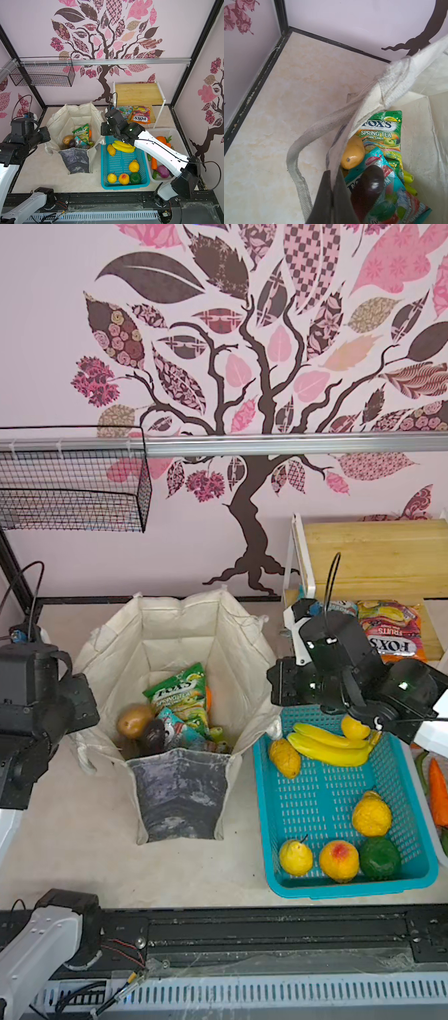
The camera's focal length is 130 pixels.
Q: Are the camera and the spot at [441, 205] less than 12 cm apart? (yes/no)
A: No.
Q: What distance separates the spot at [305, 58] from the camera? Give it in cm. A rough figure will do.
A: 50 cm.
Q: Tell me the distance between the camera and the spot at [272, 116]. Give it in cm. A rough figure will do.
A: 40 cm.
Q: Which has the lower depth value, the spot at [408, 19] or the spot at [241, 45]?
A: The spot at [241, 45].
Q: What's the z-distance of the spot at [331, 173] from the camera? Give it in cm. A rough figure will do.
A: 9 cm.
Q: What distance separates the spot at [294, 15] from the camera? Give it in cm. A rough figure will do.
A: 52 cm.
